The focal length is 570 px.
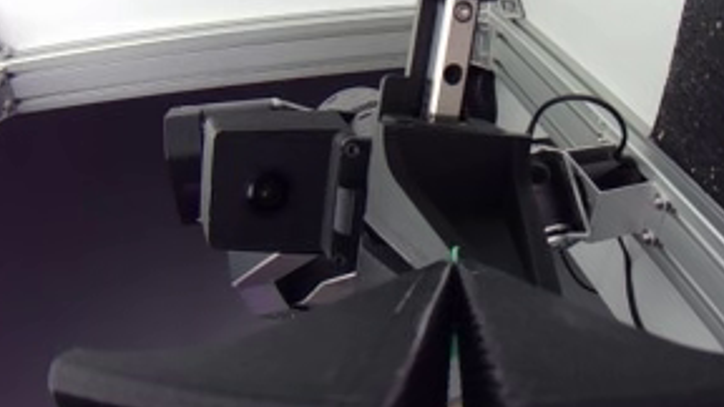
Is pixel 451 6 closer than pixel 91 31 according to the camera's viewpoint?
Yes

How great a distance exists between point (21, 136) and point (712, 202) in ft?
6.123

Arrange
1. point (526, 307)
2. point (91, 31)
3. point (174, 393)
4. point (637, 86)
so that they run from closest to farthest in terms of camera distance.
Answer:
point (174, 393) → point (526, 307) → point (637, 86) → point (91, 31)

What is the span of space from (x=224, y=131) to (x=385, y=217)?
66 mm

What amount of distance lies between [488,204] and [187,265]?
149.5cm

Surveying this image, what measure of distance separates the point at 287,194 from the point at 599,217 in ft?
1.095

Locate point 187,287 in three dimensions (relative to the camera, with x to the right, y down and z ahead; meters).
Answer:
(-0.484, 0.239, 1.519)

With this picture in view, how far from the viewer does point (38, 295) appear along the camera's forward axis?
149.1 cm

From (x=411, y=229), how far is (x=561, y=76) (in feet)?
1.678

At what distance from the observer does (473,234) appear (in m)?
0.158

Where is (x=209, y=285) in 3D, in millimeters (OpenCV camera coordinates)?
(-419, 229, 1524)

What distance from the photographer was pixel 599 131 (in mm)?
519

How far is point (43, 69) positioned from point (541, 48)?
657mm

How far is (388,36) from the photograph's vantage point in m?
0.739

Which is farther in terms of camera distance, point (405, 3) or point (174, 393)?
point (405, 3)

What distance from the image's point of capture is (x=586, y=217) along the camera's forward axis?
1.478 feet

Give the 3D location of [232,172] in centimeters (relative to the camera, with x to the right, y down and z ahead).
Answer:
(-4.5, -1.0, 19.5)

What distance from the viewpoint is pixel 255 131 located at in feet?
0.628

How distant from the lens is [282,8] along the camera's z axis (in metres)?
0.738

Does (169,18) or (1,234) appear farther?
(1,234)

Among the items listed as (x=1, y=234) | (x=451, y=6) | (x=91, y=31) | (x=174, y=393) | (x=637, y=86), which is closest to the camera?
(x=174, y=393)

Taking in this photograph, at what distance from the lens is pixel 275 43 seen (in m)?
0.719

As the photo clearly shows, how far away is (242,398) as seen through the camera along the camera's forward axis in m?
0.042
